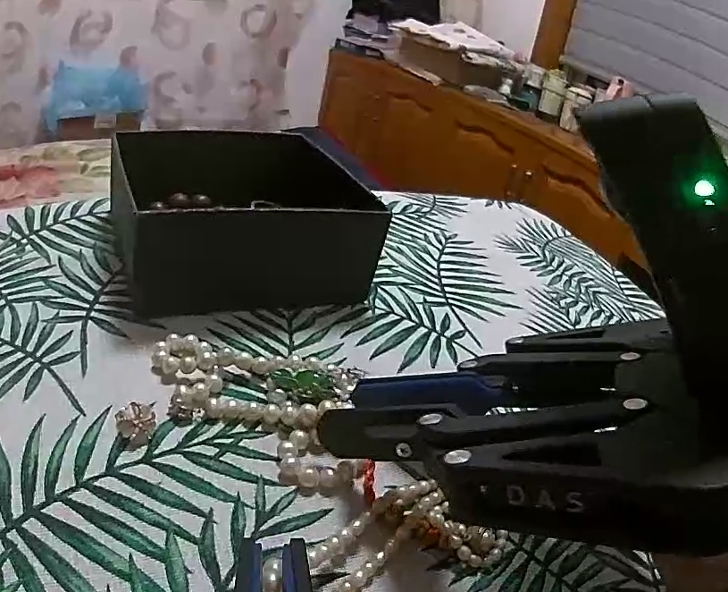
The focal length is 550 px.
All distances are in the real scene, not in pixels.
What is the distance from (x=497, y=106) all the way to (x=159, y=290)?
167.3 cm

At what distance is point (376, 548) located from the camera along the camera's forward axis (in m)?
0.175

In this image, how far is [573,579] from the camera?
0.184 metres

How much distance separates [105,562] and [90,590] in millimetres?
11

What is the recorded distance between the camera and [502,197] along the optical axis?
5.439 feet

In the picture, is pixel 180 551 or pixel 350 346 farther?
pixel 350 346

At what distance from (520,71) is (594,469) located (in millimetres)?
2014

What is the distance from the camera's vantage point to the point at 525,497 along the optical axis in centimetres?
11.7

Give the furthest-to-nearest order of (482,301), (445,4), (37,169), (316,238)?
(445,4)
(37,169)
(482,301)
(316,238)

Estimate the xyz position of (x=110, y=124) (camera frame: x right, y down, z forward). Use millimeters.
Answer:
(-844, -640, 1722)

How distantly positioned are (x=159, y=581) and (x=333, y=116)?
236.6 cm

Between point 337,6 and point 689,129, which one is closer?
point 689,129

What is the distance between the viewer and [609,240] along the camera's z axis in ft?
4.497

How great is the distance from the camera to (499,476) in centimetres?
12.1

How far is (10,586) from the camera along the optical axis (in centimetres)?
12.2

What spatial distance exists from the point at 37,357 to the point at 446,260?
0.273m

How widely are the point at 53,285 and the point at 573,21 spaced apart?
7.119 ft

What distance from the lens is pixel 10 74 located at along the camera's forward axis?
1.601 meters

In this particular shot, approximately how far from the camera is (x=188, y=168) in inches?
13.25

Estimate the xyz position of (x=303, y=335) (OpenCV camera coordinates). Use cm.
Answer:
(-3.0, 1.9, 26.8)

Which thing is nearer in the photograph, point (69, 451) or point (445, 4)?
point (69, 451)

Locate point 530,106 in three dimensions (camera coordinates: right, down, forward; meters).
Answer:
(0.612, -0.703, 1.862)

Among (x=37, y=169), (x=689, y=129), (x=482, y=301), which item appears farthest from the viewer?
(x=37, y=169)
